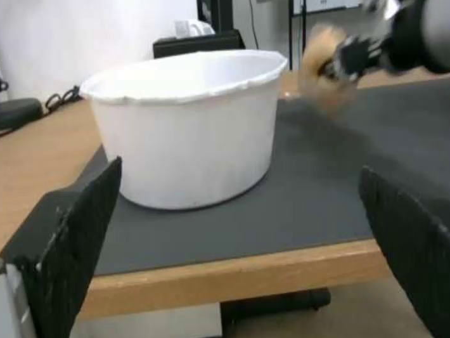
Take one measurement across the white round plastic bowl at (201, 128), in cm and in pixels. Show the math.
Real size ≈ 18.5 cm
Edges: (103, 145), (274, 117)
Apparent size = √((274 − 103)² + (145 − 117)²) = 173 px
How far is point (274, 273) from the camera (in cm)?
26.7
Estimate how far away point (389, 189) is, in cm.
10.8
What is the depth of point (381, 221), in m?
0.113
